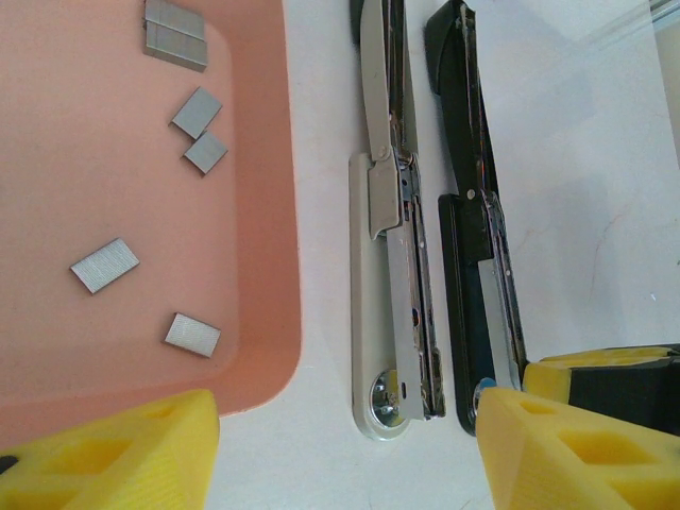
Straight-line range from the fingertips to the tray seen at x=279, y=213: 9 centimeters.
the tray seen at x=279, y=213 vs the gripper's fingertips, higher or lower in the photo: Higher.
